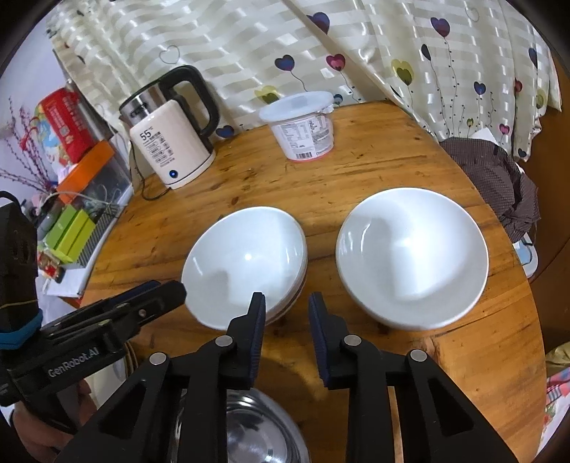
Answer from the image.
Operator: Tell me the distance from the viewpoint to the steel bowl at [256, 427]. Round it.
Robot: It's about 13 centimetres away.
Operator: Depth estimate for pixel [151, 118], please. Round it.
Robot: 32 centimetres from the camera.
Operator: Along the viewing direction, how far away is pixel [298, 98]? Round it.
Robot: The depth is 30 centimetres.
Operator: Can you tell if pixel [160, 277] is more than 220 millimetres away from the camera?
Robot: Yep
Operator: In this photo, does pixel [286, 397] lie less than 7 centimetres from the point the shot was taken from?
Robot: Nope
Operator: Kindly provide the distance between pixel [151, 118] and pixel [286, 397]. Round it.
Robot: They're about 48 centimetres apart.
